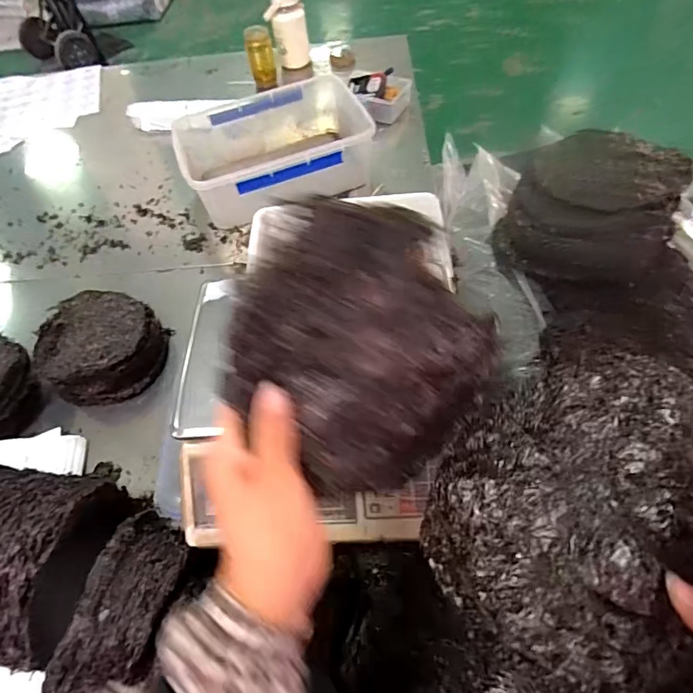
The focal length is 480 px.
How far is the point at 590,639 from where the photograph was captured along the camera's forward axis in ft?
0.910

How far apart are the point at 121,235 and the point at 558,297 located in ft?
3.108

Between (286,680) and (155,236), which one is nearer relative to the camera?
(286,680)

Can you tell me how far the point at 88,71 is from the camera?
1.493 m

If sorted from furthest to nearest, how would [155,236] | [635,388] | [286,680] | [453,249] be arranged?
1. [155,236]
2. [453,249]
3. [635,388]
4. [286,680]

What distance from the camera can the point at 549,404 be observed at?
337mm

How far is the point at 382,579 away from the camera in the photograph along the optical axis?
58.1cm

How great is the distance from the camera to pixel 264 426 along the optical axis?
298 mm

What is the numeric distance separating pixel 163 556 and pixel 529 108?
230.7 cm

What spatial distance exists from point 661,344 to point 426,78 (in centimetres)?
233.8

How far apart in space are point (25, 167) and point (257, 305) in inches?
53.46

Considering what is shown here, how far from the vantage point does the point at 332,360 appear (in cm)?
30.7

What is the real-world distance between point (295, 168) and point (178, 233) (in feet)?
1.037

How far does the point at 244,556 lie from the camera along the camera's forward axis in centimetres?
26.0

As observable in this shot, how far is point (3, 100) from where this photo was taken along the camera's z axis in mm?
1465

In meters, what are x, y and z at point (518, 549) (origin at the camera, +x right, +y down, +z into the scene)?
(0.110, 0.130, 0.306)

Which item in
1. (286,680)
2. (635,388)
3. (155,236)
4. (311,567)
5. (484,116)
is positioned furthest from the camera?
(484,116)

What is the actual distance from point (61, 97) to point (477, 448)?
1704 millimetres

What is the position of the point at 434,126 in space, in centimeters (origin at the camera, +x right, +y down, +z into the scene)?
(43.9, -110.5, 239.5)

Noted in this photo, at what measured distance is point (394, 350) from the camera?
0.324 m

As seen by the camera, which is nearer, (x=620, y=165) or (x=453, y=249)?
(x=620, y=165)

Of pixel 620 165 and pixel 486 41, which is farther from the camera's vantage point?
pixel 486 41

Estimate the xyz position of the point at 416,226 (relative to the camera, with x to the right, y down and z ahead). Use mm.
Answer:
(46, -80, 318)
